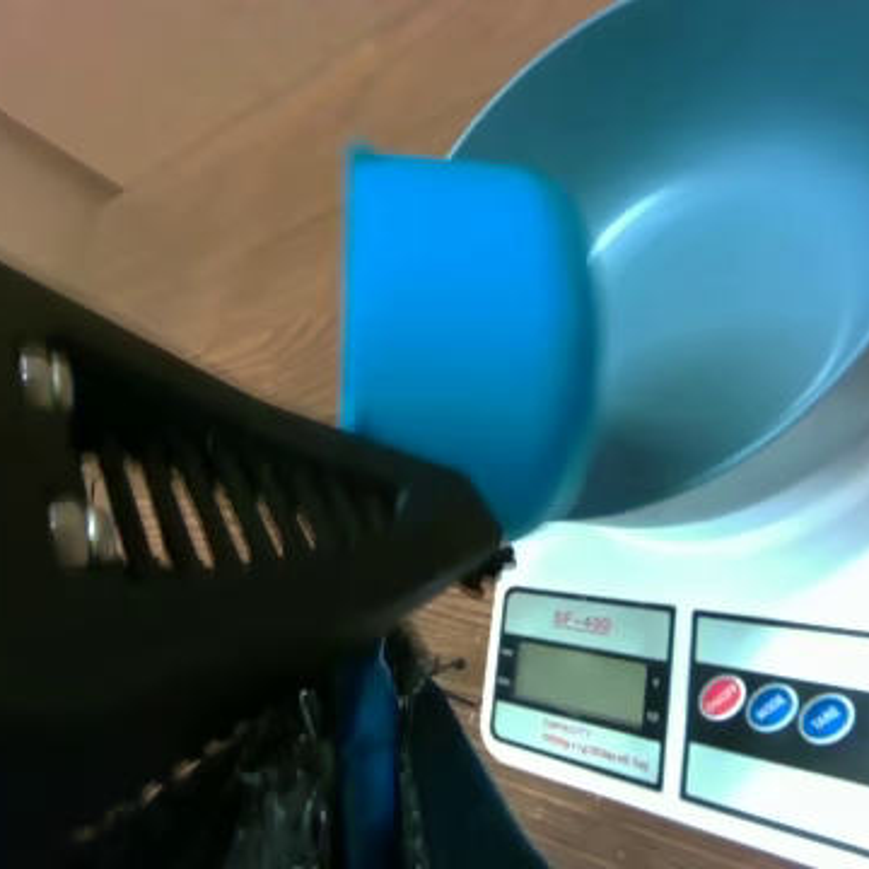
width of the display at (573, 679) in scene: 19 mm
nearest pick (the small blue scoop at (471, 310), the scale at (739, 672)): the small blue scoop
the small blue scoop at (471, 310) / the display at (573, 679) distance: 185 mm
